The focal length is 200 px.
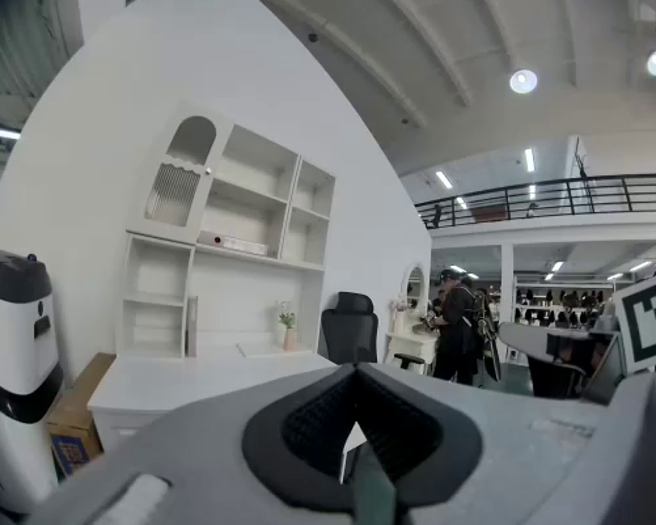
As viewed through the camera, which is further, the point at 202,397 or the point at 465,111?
the point at 465,111

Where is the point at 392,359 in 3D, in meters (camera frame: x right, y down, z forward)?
(0.654, 1.033, 1.876)

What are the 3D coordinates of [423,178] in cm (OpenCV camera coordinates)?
(286.1, -261.8, 533.2)

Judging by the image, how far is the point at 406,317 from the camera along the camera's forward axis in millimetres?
2069

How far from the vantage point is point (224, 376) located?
2.304 feet

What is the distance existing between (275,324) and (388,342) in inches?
51.13

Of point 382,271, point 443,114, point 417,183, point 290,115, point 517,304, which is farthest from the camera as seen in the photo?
point 417,183

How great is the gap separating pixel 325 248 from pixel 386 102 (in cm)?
549.5

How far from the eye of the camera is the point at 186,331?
807 millimetres

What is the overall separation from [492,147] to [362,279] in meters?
5.186

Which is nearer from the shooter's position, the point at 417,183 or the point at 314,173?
the point at 314,173

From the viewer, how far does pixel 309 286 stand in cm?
130.5

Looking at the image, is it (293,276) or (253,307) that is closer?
(253,307)

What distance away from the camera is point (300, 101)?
1.364 metres

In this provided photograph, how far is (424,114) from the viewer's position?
4.274 metres

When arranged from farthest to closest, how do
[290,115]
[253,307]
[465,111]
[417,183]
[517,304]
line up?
[417,183]
[465,111]
[517,304]
[290,115]
[253,307]

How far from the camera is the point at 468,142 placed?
3.871 metres

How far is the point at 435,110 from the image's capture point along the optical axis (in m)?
4.052

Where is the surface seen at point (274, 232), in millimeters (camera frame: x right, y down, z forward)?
(-309, -172, 1129)

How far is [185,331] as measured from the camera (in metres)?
0.772

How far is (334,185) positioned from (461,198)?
465.1 cm

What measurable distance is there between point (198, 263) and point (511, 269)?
16.285 ft

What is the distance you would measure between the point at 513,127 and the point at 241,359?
6.532 metres
